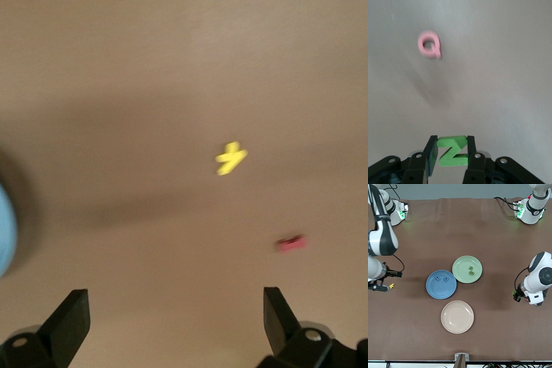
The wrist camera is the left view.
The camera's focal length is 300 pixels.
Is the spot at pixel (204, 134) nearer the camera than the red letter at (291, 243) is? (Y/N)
Y.
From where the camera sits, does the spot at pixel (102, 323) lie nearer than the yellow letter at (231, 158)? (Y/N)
N.
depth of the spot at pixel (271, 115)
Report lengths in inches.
12.5
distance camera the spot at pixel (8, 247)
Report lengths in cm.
32.6
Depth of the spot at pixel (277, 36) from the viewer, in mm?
289
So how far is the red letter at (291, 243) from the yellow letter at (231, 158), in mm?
141
